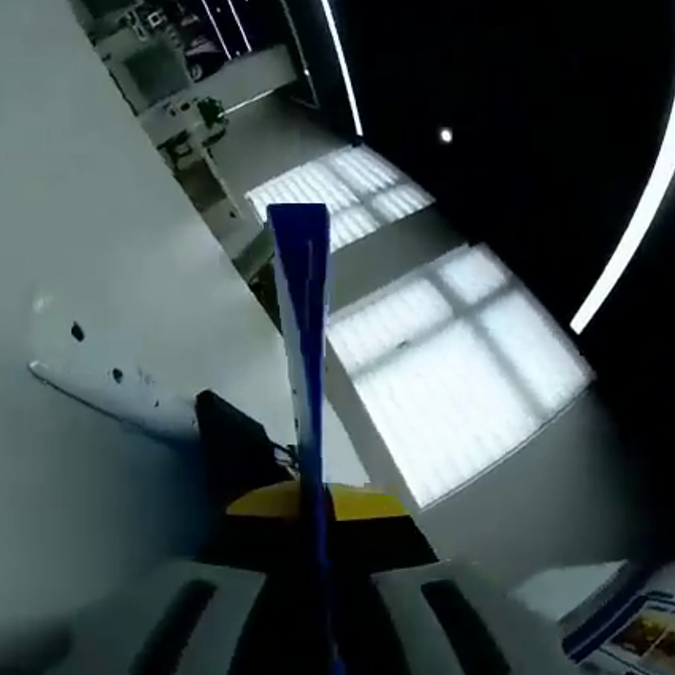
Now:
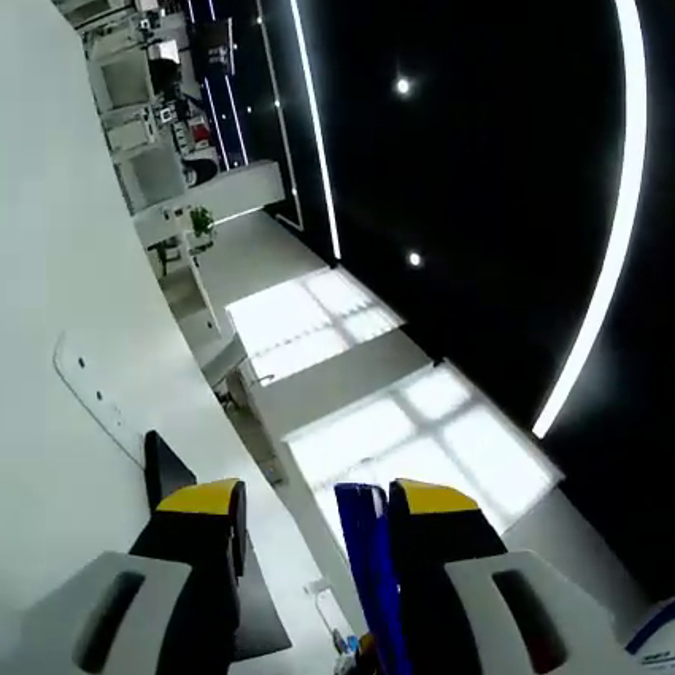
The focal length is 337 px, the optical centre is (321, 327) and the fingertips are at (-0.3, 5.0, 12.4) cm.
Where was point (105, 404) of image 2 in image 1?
[129, 380]
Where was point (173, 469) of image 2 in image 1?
[243, 437]
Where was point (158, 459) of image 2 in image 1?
[218, 427]
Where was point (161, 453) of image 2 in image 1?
[223, 418]
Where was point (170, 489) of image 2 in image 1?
[240, 480]
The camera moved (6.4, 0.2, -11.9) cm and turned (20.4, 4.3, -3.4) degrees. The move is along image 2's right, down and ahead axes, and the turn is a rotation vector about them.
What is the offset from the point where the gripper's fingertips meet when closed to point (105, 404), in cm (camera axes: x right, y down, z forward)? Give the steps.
Match in image 1: (129, 380)
Lens distortion: too large to triangulate
Depth ~ 26.1 cm
Right of the camera ~ -20.1 cm
Down from the camera ~ 7.1 cm
From the fingertips = (right, down, depth) - fingertips = (-20.1, 7.1, 26.1) - (-0.3, 5.0, 12.4) = (-19.8, 2.1, 13.7) cm
Between the fingers? no
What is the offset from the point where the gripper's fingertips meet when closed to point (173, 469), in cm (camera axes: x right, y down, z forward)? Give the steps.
Match in image 1: (243, 437)
Lens distortion: too large to triangulate
Depth ~ 31.6 cm
Right of the camera ~ -16.0 cm
Down from the camera ~ 15.3 cm
From the fingertips = (right, down, depth) - fingertips = (-16.0, 15.3, 31.6) - (-0.3, 5.0, 12.4) = (-15.7, 10.3, 19.2) cm
Between the fingers? no
